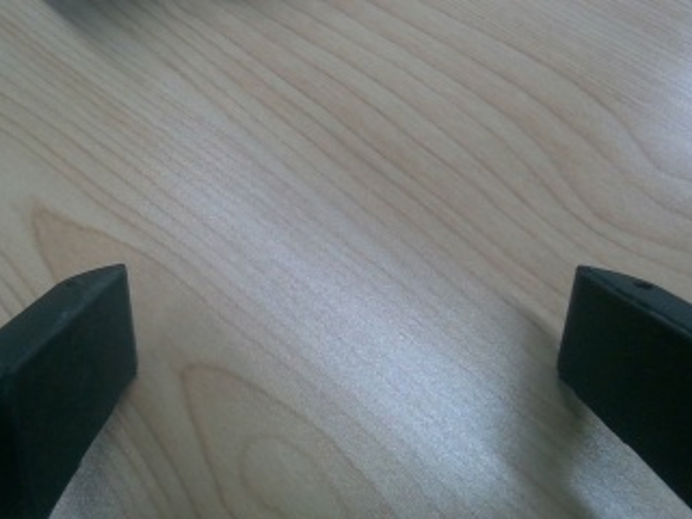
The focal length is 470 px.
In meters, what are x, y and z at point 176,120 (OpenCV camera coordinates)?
(-0.047, -0.039, 0.127)

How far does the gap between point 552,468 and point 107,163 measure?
12.4 cm

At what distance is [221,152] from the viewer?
0.403ft

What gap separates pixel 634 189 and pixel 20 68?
0.176m

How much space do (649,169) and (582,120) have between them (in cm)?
2.2

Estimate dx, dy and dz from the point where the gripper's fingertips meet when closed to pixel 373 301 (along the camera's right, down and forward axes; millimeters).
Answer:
(7, 3, -6)

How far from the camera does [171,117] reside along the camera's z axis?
0.127 metres

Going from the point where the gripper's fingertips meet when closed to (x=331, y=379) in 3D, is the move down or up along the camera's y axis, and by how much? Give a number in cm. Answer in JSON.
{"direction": "down", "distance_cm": 1.9}

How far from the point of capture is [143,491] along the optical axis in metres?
0.086

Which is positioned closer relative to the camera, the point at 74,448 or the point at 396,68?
the point at 74,448

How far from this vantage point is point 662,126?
0.451 feet

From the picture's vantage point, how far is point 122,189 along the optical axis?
0.379 ft

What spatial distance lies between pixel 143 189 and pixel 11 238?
0.110ft

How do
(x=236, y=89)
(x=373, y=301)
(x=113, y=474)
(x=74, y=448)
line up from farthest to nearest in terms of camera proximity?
(x=236, y=89) > (x=373, y=301) > (x=113, y=474) > (x=74, y=448)

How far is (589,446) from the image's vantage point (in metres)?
0.097

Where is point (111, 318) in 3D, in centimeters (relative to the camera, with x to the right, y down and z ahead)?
(-3.9, 1.0, 7.4)

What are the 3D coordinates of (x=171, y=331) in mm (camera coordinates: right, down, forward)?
(-38, 16, 100)

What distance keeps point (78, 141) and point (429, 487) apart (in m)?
0.120

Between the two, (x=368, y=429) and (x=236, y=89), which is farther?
(x=236, y=89)

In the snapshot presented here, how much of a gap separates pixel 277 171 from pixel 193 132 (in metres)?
0.027

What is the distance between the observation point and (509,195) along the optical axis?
12.3 centimetres

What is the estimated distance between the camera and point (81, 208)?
112mm

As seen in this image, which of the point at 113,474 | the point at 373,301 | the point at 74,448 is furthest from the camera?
the point at 373,301

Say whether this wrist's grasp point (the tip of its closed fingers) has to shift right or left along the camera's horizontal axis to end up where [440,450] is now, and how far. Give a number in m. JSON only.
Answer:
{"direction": "right", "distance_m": 0.020}

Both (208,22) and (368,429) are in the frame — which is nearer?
(368,429)

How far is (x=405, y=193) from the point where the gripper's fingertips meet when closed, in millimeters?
29

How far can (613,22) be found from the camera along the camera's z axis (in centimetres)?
15.7
